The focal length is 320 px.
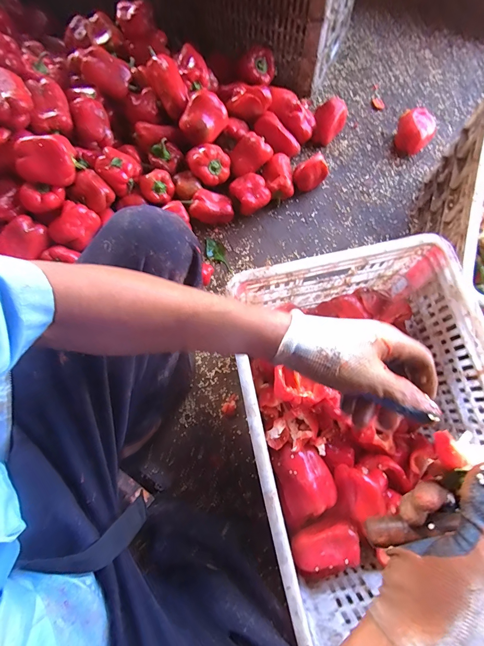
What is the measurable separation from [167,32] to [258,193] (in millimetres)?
899

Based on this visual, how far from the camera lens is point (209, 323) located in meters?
0.28

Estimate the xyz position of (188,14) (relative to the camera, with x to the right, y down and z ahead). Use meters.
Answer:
(-0.172, -0.990, 1.038)

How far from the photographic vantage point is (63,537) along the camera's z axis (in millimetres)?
316

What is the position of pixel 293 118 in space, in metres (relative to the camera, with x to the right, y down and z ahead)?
(0.137, -0.541, 0.855)

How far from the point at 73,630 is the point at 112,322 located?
0.30 meters

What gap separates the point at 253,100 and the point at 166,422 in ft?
2.71

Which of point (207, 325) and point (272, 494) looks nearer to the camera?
point (207, 325)

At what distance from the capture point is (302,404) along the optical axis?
0.51 m

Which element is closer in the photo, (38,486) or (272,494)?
(38,486)

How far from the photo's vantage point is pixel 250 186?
795mm

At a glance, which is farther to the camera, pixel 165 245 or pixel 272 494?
pixel 272 494

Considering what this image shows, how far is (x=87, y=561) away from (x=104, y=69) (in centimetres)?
104.7

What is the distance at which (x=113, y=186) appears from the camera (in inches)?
30.58

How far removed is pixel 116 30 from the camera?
982mm

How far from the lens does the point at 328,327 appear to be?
28.6 cm

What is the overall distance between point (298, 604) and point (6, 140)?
1079mm

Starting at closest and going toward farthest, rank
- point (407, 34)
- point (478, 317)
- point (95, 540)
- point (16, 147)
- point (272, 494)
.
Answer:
1. point (95, 540)
2. point (272, 494)
3. point (478, 317)
4. point (16, 147)
5. point (407, 34)

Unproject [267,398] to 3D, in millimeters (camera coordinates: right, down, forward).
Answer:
(44, 130, 555)

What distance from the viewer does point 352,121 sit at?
3.053 ft

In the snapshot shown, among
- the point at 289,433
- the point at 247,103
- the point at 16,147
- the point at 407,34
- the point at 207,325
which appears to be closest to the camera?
the point at 207,325

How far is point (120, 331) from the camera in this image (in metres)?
0.30

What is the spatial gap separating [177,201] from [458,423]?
0.74 metres
